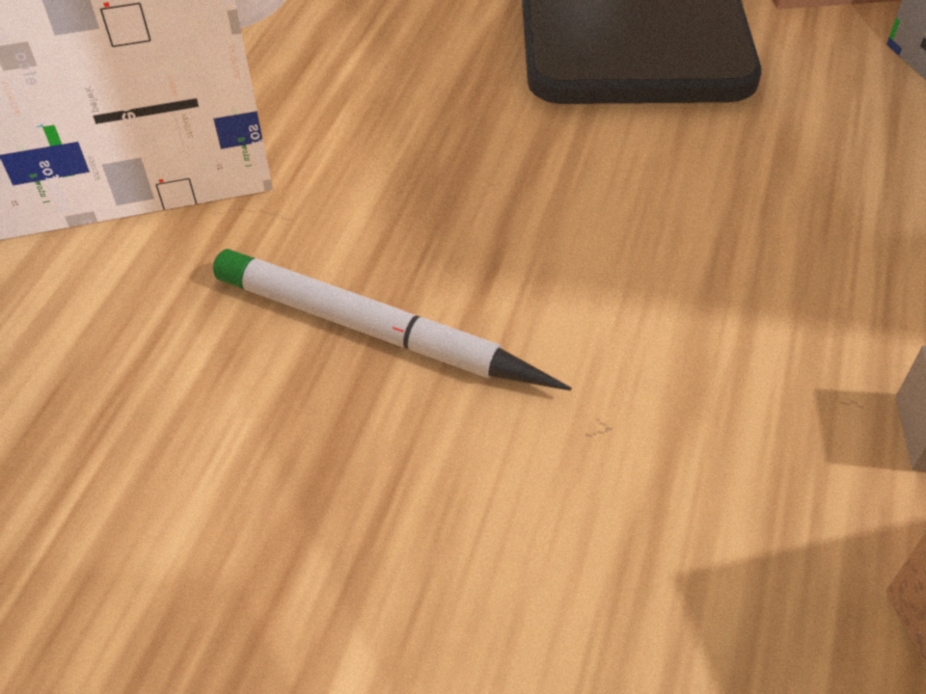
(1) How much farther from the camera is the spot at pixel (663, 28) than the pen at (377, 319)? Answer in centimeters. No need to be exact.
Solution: 7cm
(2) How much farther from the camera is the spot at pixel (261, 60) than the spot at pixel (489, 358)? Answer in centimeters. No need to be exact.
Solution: 8cm
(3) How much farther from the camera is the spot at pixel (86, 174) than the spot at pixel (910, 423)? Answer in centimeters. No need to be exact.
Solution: 4cm
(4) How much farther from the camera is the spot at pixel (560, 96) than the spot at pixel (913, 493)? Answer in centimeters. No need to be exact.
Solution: 8cm
